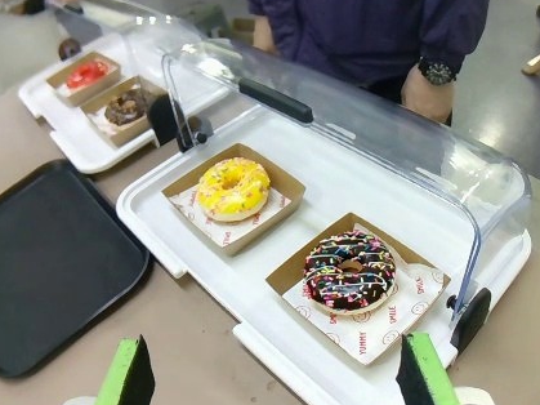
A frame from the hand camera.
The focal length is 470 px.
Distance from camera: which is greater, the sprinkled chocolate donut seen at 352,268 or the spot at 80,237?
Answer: The spot at 80,237.
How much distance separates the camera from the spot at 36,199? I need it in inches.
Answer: 26.7 in.
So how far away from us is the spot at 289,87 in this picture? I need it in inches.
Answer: 16.8 in.
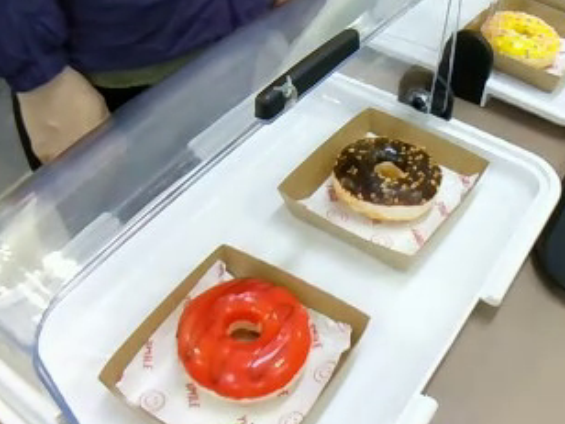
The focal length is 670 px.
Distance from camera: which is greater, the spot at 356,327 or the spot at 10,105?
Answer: The spot at 10,105.
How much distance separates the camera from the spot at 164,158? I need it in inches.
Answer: 14.4 in.
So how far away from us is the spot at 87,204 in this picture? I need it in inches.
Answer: 13.7 in.
